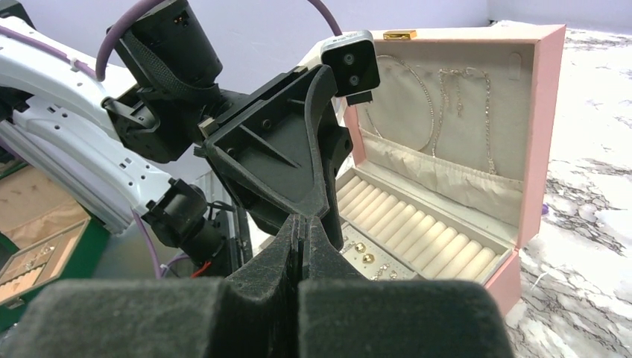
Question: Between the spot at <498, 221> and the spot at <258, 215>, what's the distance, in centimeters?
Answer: Measured point to point, the spot at <498, 221> and the spot at <258, 215> are 22.2 cm apart.

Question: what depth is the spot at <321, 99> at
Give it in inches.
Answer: In camera coordinates, the spot at <321, 99> has a depth of 8.3 in.

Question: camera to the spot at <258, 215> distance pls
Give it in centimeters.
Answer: In camera coordinates, the spot at <258, 215> has a depth of 20.6 cm.

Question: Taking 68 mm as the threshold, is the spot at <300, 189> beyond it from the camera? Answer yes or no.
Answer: yes

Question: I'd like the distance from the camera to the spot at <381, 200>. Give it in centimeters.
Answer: The spot at <381, 200> appears at a camera distance of 39.6 cm.

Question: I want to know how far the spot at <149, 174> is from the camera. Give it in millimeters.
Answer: The camera is separated from the spot at <149, 174> by 462 mm.

